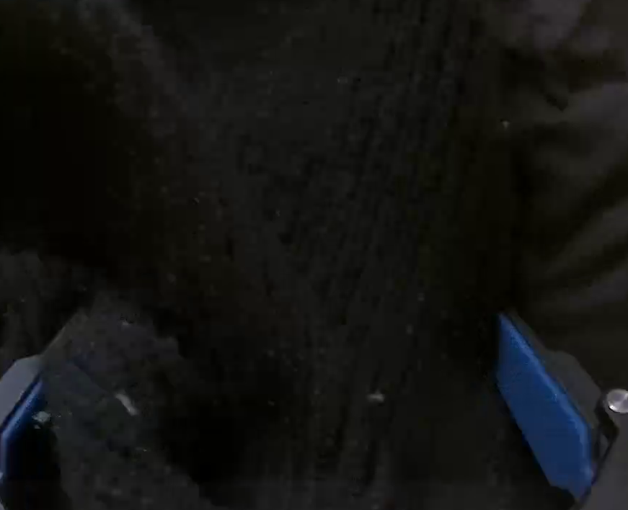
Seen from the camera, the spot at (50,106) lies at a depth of 9.0 cm.
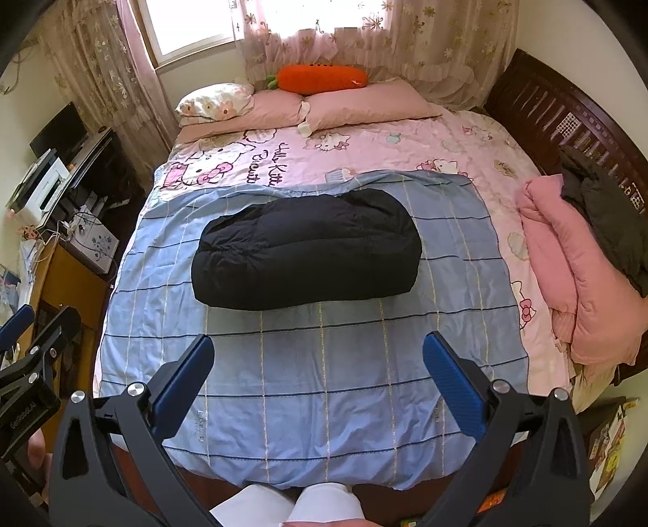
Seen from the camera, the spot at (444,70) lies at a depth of 96.0 cm.
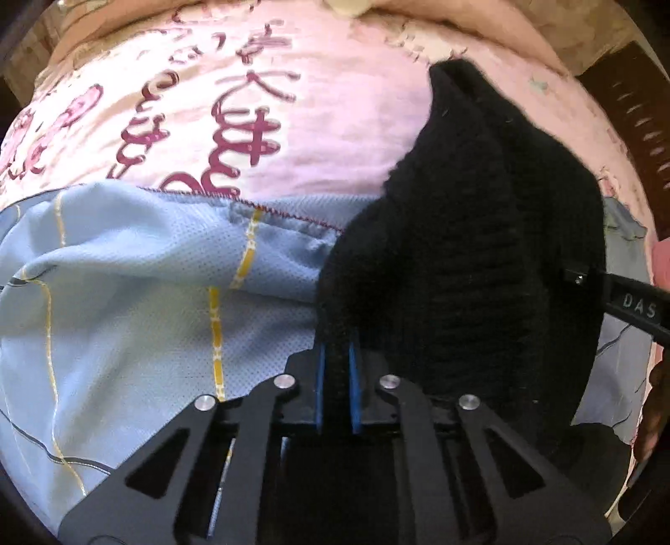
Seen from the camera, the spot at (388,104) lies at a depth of 16.0 cm.
